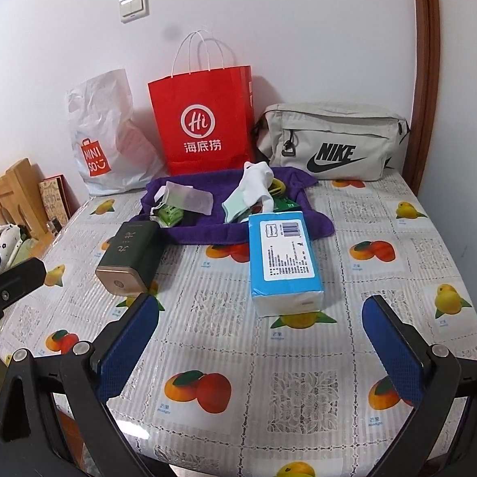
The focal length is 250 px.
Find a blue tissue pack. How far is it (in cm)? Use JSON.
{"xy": [286, 281], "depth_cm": 30.2}
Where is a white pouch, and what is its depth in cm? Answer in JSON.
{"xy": [117, 158], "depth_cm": 52.1}
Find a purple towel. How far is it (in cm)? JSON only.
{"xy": [209, 230], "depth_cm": 42.3}
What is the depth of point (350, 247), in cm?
41.6
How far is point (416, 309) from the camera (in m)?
0.306
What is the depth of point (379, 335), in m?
0.092
